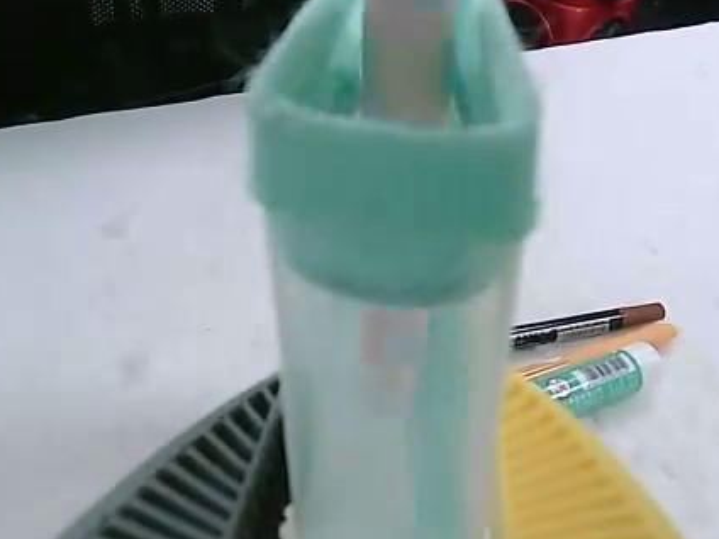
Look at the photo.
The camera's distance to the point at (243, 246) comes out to 15.0 inches.
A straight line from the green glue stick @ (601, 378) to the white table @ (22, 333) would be 9.7 inches long.
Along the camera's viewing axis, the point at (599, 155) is 17.6 inches out.
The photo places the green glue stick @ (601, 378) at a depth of 12.3 inches.
